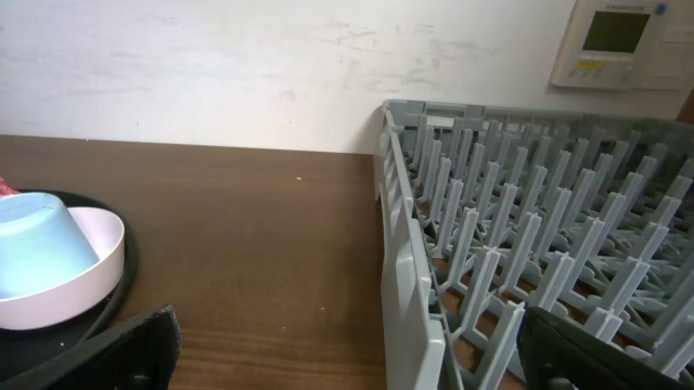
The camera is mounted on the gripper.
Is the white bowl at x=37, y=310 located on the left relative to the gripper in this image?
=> yes
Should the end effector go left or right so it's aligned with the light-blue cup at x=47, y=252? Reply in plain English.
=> Hmm, left.
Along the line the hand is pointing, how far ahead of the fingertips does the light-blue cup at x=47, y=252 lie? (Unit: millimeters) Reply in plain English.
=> Around 149 millimeters to go.
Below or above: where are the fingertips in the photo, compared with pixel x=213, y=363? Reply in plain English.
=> In the photo, the fingertips are above pixel x=213, y=363.
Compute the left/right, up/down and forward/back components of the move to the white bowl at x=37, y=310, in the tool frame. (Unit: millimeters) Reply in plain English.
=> The TCP reaches the white bowl at x=37, y=310 after a tool-frame translation of 229 millimeters to the left, 116 millimeters down and 127 millimeters forward.
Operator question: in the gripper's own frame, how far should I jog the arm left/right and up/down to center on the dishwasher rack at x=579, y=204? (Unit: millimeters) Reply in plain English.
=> The gripper should go 270 millimeters to the right and 107 millimeters down.
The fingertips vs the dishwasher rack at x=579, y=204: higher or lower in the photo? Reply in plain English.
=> In the photo, the fingertips appear lower than the dishwasher rack at x=579, y=204.
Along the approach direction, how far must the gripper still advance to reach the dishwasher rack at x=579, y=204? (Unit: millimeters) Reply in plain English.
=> 292 millimeters in the pointing direction.
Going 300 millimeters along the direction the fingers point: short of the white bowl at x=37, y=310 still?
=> no
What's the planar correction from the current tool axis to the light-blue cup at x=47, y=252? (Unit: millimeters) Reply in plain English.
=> The in-plane displacement from the gripper axis to the light-blue cup at x=47, y=252 amounts to 226 millimeters to the left and 80 millimeters down.
